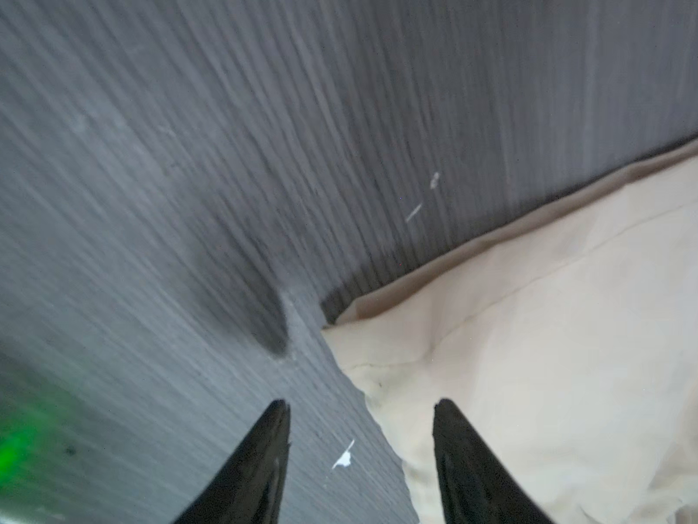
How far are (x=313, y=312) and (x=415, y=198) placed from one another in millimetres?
49

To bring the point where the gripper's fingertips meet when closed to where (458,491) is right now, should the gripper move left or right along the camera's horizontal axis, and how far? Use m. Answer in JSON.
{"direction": "right", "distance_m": 0.027}

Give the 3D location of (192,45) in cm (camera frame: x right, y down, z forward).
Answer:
(-3.4, -4.3, 6.2)

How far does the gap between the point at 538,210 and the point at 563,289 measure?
0.042 metres

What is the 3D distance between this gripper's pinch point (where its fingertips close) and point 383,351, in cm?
2.8

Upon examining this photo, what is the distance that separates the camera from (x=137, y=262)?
0.265 ft

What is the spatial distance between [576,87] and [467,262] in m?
0.060

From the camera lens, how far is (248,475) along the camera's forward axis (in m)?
0.066

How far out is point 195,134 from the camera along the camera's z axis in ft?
0.230

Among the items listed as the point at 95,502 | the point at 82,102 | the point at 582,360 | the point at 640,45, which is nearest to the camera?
the point at 82,102

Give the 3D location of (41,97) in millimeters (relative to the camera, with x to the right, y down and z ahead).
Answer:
(-63, -32, 61)

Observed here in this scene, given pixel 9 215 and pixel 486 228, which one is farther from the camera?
pixel 486 228

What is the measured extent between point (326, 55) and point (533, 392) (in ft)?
0.551

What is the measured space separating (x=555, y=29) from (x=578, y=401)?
0.172 meters

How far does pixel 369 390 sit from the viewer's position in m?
0.123

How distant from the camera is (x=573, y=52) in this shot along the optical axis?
0.081 meters

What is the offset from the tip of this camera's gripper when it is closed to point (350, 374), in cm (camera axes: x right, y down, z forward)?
(-0.1, -0.7, 2.1)

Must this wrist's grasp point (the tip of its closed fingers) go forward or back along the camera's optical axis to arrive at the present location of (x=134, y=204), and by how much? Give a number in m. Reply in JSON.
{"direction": "back", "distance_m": 0.021}

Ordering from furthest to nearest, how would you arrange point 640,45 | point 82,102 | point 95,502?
point 95,502 > point 640,45 > point 82,102

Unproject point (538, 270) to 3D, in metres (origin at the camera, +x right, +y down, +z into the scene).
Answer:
(0.077, 0.003, 0.116)

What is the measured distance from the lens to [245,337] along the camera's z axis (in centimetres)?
10.0

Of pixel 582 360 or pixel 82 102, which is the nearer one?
pixel 82 102

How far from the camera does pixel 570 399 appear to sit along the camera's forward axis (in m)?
0.158

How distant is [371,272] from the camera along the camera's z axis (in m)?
0.100

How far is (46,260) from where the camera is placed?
0.248 ft

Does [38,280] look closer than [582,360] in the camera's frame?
Yes

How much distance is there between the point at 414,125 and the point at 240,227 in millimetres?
56
